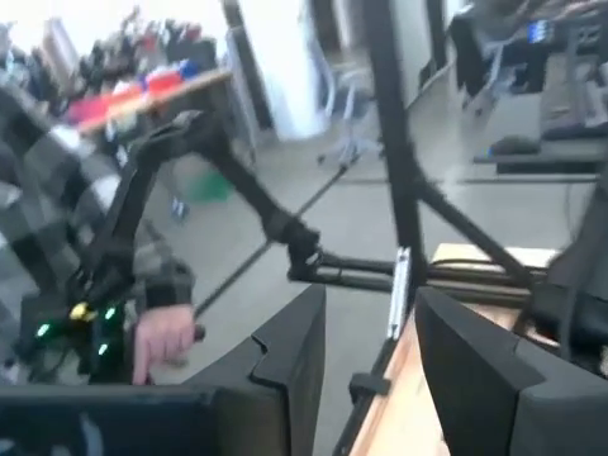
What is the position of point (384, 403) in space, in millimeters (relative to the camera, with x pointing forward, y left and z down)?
(571, -115, 249)

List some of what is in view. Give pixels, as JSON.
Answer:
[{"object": "handle", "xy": [199, 333]}]

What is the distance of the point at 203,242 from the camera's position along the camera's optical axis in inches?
130.61

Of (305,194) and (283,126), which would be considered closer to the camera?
(305,194)

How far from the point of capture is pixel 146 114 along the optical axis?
379.9 centimetres

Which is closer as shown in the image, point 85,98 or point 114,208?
point 114,208

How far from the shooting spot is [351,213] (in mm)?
3136

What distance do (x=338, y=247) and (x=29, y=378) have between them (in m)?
2.345

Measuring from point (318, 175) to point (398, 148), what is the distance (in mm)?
3331

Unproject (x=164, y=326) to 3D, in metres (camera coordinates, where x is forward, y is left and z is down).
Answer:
(0.534, 0.177, 0.125)

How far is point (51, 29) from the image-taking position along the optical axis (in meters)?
3.840

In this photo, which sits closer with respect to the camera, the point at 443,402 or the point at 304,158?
the point at 443,402

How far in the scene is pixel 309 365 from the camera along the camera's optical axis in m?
0.075

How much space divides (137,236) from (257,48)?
14.775 ft

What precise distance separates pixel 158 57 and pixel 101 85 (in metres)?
0.657

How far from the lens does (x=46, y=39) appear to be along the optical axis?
3814 mm

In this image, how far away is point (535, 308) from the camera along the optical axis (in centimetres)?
31.9

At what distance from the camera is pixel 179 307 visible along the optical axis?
1.846 feet
